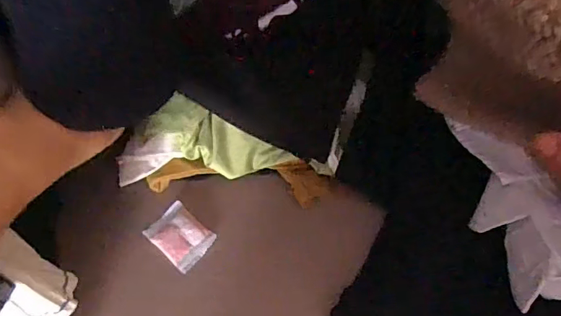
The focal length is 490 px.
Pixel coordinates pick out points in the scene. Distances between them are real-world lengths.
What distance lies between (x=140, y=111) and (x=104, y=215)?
134mm

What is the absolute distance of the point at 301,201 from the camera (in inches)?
16.52

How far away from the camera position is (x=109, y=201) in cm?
41.7

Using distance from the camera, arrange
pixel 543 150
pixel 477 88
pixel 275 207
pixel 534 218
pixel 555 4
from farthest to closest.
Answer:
1. pixel 275 207
2. pixel 477 88
3. pixel 534 218
4. pixel 543 150
5. pixel 555 4

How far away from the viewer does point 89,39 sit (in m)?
0.284

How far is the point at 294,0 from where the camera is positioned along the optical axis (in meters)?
0.413

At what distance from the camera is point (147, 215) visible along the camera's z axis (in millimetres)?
423

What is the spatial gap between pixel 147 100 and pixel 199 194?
0.130m

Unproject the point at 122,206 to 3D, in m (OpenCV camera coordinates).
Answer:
(-0.135, 0.041, 0.418)

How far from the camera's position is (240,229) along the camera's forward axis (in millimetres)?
431

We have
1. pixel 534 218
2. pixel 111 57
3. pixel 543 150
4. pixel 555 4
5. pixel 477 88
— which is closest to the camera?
pixel 555 4

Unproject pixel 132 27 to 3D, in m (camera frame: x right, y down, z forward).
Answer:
(-0.093, -0.082, 0.308)

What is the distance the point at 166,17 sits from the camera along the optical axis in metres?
0.330

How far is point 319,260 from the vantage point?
1.383 ft

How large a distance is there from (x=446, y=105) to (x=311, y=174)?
0.126 metres

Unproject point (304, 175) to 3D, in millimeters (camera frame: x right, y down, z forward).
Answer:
(21, 15, 419)

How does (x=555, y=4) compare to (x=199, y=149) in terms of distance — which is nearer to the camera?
(x=555, y=4)

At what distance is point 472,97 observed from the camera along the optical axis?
15.48 inches

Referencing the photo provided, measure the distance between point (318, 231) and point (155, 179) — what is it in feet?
0.488

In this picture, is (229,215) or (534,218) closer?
(534,218)

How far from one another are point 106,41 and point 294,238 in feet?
0.740

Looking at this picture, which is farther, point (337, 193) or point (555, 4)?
point (337, 193)

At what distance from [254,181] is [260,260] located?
69mm
